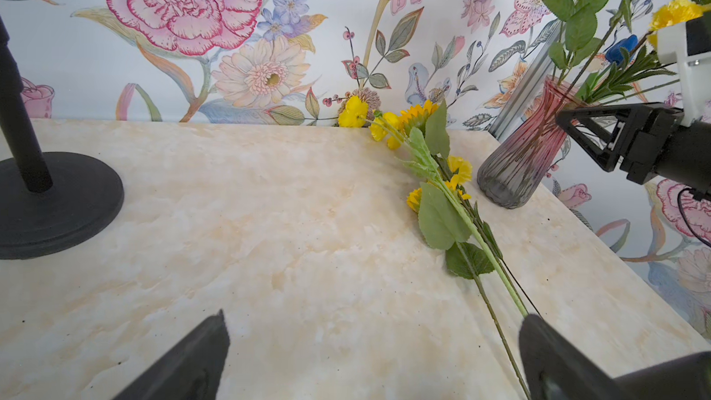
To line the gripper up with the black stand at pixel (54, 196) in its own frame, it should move 29 cm left and 6 cm down.
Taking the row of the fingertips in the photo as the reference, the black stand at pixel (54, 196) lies above it.
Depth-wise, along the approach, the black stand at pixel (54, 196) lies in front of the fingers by 17 cm.
